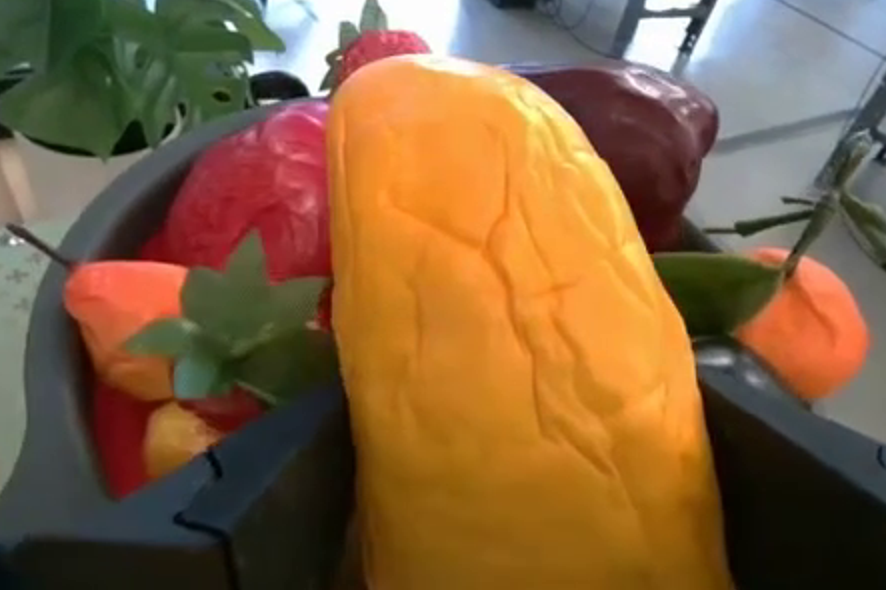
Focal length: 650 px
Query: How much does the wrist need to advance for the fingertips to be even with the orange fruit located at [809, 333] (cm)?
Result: approx. 5.1cm
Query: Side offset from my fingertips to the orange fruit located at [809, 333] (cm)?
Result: right: 7.2cm
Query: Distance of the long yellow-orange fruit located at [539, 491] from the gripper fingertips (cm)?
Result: approx. 2.8cm
